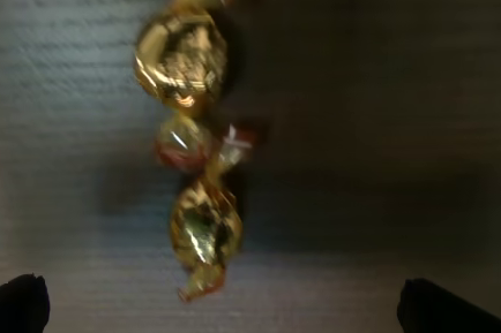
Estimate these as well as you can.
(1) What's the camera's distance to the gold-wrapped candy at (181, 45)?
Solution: About 8.8 centimeters from the camera.
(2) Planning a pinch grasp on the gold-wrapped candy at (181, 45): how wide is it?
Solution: It measures about 2.3 centimeters.
